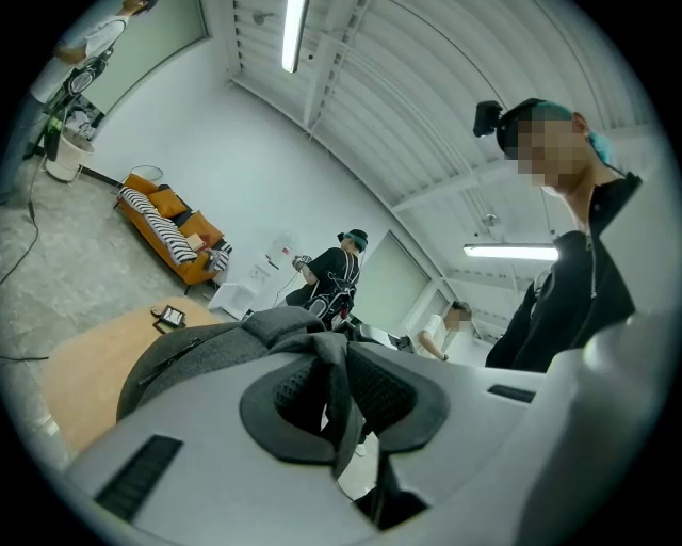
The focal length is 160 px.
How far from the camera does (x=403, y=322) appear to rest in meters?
2.971

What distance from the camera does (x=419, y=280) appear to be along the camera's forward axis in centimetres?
303.4

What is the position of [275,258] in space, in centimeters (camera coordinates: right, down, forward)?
(-76.7, -11.6, 187.6)

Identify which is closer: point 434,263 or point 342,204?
point 342,204

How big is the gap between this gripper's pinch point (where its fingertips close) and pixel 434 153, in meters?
2.022

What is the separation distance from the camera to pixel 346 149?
6.786ft

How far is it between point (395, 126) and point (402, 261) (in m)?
2.122

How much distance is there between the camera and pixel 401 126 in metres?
1.304

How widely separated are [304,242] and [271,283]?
28.27 inches

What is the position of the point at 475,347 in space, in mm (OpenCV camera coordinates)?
(4263, 2462, 3811)

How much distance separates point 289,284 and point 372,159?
2.107 metres

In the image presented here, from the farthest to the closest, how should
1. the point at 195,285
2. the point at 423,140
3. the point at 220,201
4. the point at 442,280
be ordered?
the point at 442,280
the point at 220,201
the point at 195,285
the point at 423,140

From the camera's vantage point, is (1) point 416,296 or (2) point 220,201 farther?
(1) point 416,296

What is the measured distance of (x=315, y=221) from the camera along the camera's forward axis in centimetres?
222.1

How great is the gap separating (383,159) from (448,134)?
0.939 meters

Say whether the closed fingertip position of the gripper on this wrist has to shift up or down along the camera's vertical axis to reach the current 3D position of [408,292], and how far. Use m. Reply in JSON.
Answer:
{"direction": "down", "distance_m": 0.426}

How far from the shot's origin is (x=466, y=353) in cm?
380.8

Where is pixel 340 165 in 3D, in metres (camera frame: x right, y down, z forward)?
(0.028, -1.596, 2.262)

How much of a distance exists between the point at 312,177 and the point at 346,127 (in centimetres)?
84.6

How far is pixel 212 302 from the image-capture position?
1431 mm

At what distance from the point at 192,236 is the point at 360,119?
2.410m

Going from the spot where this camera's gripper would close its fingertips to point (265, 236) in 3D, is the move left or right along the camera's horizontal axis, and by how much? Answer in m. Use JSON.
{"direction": "left", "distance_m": 0.990}

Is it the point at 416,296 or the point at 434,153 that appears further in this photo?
the point at 416,296

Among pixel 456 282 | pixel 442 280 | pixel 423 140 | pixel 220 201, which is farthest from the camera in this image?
pixel 442 280

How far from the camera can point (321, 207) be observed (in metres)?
2.230

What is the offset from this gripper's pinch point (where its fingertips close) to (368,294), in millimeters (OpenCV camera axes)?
(489, 398, 2553)

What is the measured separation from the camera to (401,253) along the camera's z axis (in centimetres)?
280.6
